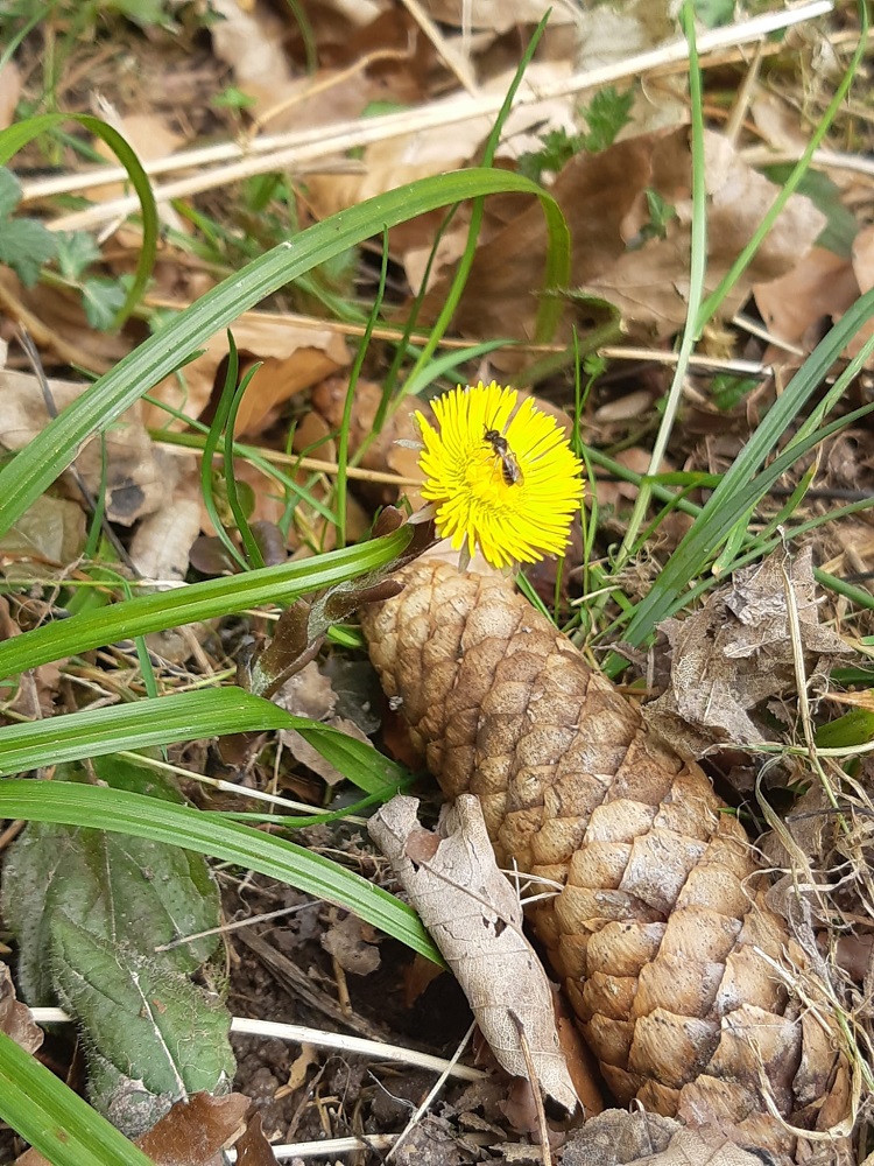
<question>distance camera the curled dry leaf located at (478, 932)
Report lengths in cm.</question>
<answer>Roughly 17.7 cm.</answer>
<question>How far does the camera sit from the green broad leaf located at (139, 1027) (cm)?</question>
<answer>Roughly 17.7 cm.</answer>
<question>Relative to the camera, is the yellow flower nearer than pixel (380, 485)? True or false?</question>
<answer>True.</answer>
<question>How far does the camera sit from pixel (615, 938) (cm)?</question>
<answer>Roughly 17.2 cm.</answer>
